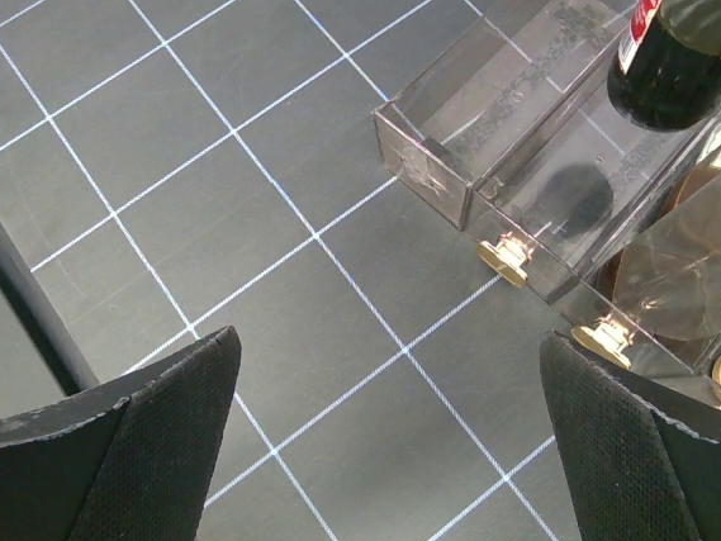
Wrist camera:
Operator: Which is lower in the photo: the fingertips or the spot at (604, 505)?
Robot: The spot at (604, 505) is lower in the photo.
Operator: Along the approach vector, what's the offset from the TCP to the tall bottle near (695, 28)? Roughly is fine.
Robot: 142 millimetres.
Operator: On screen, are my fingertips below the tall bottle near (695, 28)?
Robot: Yes.
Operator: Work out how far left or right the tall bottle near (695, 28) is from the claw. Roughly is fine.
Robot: Probably 133 millimetres right.
